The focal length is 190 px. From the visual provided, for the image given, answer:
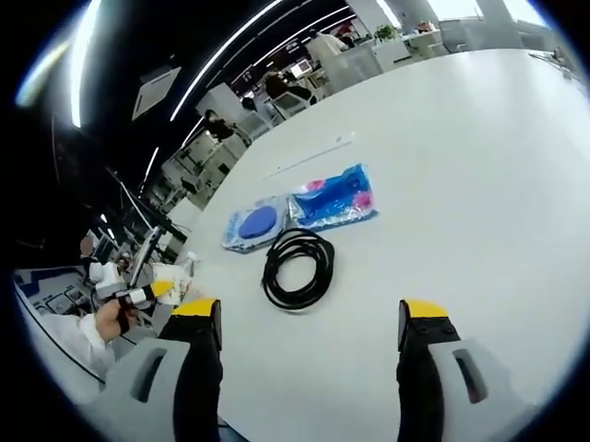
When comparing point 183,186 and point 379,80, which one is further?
point 183,186

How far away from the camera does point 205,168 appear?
14.617ft

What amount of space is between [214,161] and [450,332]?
5213 mm

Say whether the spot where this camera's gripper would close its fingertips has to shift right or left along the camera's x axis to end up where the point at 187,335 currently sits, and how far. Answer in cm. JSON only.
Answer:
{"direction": "left", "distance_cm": 6.5}

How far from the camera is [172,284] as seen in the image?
30.1cm

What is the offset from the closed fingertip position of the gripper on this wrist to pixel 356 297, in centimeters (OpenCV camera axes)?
(4.3, 3.2, 6.0)

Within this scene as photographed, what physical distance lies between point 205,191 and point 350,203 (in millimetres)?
4851

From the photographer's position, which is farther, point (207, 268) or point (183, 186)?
point (183, 186)

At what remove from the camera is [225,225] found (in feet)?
1.778

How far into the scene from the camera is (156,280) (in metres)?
0.284

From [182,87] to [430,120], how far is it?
192.89 inches

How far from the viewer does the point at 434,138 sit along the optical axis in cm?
25.6

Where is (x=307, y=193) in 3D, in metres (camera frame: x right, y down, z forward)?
(0.004, -0.035, 0.315)

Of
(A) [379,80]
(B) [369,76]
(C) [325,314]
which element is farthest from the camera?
(B) [369,76]

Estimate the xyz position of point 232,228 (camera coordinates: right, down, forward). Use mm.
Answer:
(-173, 33, 446)

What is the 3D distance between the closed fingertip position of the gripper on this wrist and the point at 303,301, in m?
0.099

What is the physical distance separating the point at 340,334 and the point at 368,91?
0.748 m

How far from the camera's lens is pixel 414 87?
0.417 metres

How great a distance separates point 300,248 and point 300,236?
1.8 centimetres

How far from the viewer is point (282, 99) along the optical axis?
2.386 meters

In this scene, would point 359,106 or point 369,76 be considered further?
point 369,76

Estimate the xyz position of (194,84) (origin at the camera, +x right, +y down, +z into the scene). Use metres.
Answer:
(-2.597, -3.077, 3.246)

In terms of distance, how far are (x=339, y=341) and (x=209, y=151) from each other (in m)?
5.569

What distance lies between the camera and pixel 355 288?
0.196 meters

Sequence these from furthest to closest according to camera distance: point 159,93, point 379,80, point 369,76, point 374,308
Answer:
point 159,93 → point 369,76 → point 379,80 → point 374,308

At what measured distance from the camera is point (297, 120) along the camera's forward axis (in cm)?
87.1

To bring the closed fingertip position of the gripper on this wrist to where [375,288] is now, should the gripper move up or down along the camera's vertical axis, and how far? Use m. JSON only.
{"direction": "down", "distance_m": 0.021}
